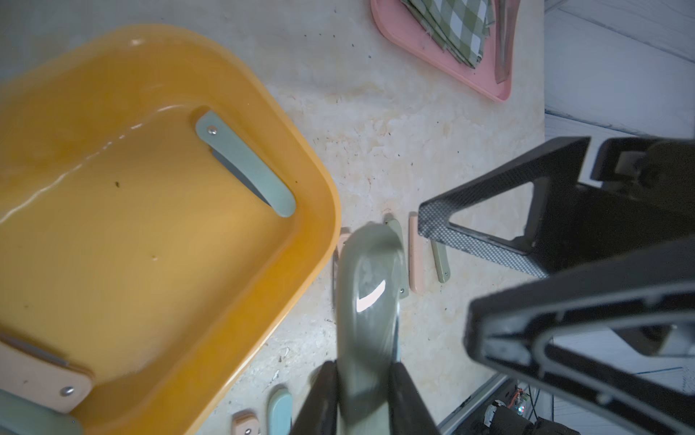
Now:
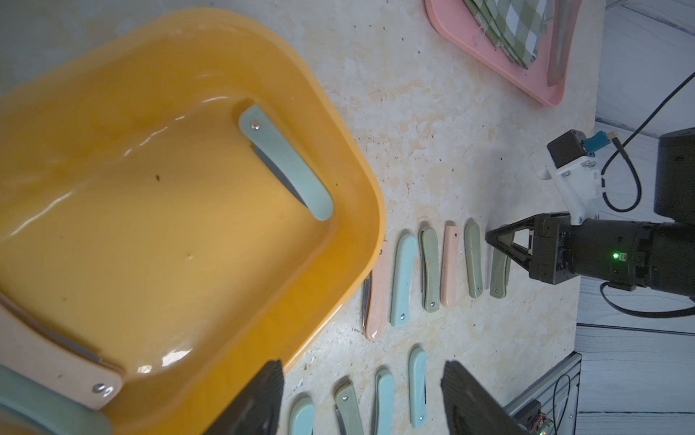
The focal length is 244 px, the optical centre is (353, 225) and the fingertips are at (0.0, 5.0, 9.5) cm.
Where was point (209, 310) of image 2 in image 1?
[177, 310]
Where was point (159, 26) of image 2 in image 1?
[107, 41]
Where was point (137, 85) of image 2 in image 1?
[87, 95]
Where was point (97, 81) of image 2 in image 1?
[45, 93]
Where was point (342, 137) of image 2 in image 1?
[291, 136]
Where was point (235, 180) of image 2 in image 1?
[196, 183]
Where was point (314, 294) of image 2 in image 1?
[279, 285]
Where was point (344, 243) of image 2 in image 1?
[307, 236]
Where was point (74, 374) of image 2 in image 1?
[40, 379]
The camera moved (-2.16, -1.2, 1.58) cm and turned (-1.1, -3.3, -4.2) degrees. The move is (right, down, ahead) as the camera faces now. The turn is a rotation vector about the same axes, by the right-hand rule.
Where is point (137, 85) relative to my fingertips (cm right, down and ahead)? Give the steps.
Match in image 1: (87, 95)
Lens distortion: small
Corrected for the turn = (87, 95) rotated by (1.1, 3.3, 4.2) degrees = (123, 79)
Shift in x = 123 - 137 = -14 px
Pixels from centre = 123 - 353 = -230 px
Depth = (focal length * move right - pixels from centre * move ahead) / shift = (244 * (-2.16) - (-230) * 1.58) / (-14) = (-527.04 - (-363.4)) / (-14) = -163.64 / (-14) = 11.7 cm
Right of the camera ≈ -10.4 cm
Down from the camera ≈ -6.4 cm
Offset = (right, down, depth) - fingertips = (-10.4, -6.4, 11.7) - (0.0, 5.0, 9.5) = (-10.4, -11.4, 2.2) cm
Would the fingertips close on that exact spot? no
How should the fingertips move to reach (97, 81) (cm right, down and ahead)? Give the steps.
Match in image 1: (45, 93)
Lens distortion: small
Corrected for the turn = (45, 93) rotated by (1.1, 3.3, 4.2) degrees = (86, 75)
Shift in x = 86 - 97 = -11 px
Pixels from centre = 86 - 353 = -267 px
Depth = (focal length * move right - pixels from centre * move ahead) / shift = (244 * (-2.16) - (-267) * 1.58) / (-11) = (-527.04 - (-421.86)) / (-11) = -105.18 / (-11) = 9.6 cm
Right of the camera ≈ -10.2 cm
Down from the camera ≈ -5.3 cm
Offset = (right, down, depth) - fingertips = (-10.2, -5.3, 9.6) - (0.0, 5.0, 9.5) = (-10.2, -10.3, 0.1) cm
Would the fingertips close on that exact spot? no
